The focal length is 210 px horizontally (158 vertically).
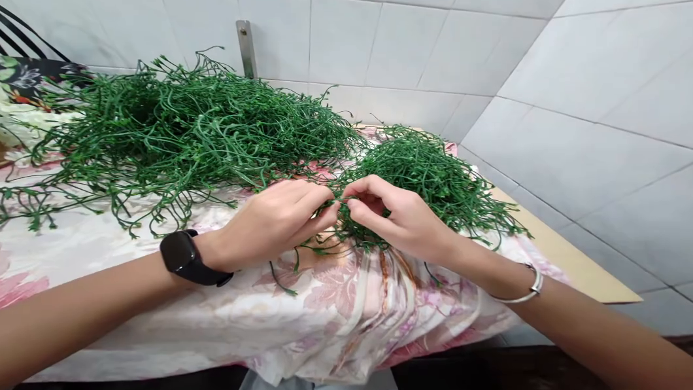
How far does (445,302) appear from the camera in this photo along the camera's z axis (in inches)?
7.85

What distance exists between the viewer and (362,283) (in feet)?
0.66

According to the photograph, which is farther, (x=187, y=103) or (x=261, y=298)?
(x=187, y=103)

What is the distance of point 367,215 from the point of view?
17.2 centimetres

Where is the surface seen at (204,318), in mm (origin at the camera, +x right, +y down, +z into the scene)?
(-119, 136, 166)

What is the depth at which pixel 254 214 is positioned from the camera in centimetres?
14.9

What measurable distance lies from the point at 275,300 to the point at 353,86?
2.079 ft

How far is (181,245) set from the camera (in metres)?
0.15

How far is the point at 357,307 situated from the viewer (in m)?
0.18

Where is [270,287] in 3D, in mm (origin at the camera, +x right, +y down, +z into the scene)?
(-70, 112, 186)

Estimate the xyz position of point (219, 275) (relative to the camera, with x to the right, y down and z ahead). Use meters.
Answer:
(-0.098, 0.082, 0.153)

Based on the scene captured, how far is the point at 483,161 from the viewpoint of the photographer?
2.181 ft

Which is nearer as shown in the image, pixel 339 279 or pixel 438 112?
pixel 339 279

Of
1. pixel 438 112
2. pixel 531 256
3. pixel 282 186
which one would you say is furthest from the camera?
pixel 438 112

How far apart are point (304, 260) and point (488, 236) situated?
0.24 m

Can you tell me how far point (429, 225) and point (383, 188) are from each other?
5.2 cm

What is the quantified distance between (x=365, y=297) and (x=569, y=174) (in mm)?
568

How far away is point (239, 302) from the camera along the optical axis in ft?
0.57

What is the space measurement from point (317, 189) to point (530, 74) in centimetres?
72.6

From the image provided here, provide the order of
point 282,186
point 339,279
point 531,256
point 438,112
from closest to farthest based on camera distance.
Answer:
1. point 282,186
2. point 339,279
3. point 531,256
4. point 438,112

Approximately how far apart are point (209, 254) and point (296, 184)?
0.10 m

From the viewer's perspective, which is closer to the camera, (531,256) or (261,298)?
(261,298)

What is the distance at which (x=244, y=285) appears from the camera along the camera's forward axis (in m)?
0.18
